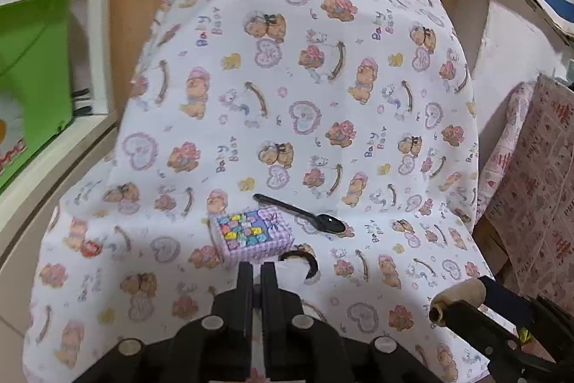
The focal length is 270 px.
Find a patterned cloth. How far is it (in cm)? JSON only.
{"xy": [302, 69], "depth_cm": 23.2}
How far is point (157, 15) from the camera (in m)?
0.351
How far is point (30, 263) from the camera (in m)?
0.276
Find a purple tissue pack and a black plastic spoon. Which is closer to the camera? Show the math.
Purple tissue pack: at (256, 233), depth ≈ 26.1 cm
Black plastic spoon: at (324, 222), depth ≈ 31.4 cm
Depths: 26.1 < 31.4
Closer to the camera: purple tissue pack
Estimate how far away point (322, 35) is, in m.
0.211
